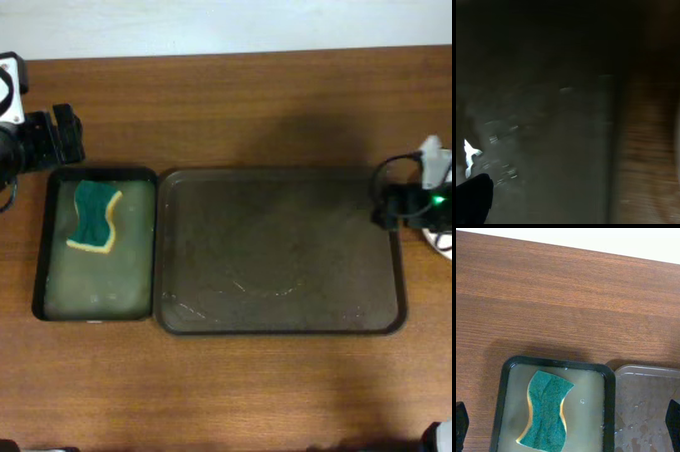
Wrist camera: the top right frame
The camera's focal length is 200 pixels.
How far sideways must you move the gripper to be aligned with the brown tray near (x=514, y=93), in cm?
left by 6.0 centimetres
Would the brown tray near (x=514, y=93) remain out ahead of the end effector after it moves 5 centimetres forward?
yes
